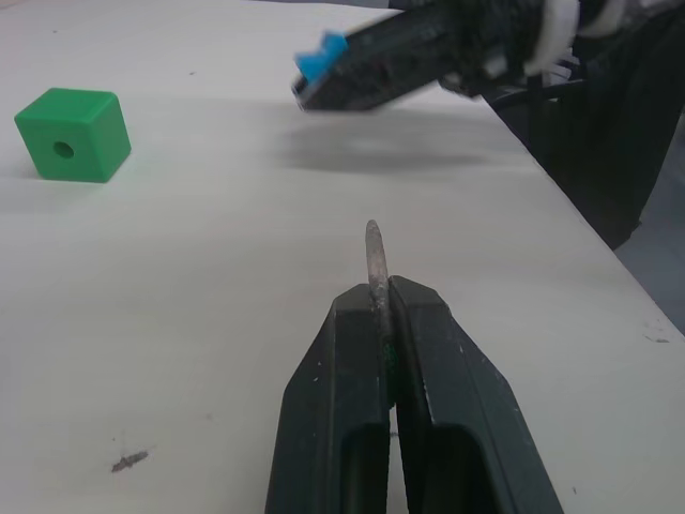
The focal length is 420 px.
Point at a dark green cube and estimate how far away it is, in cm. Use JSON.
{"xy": [72, 129], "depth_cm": 16.2}
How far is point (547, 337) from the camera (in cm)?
13.2
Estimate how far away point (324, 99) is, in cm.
18.1
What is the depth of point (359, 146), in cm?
22.5
